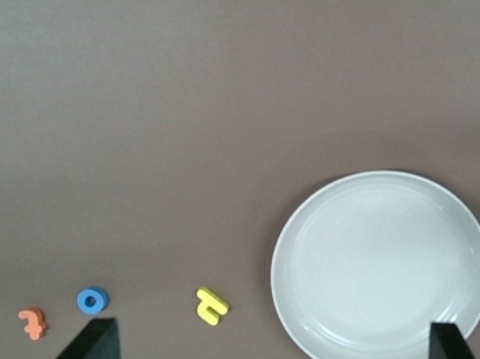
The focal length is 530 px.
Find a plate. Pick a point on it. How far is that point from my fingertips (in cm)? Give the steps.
Where the fingertips would meet: at (278, 333), depth ≈ 16.4 cm
Plate: at (381, 256), depth ≈ 48.9 cm
Forward = object depth − fingertip depth = 48.9 − 16.4 = 32.5 cm
Right of the fingertips ≈ 7.4 cm
Down from the fingertips ≈ 4.6 cm
Distance = √(forward² + right² + down²) = √(32.5² + 7.4² + 4.6²) = 33.6 cm
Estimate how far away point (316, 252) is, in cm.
48.9
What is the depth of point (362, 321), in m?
0.50
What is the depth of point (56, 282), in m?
0.50
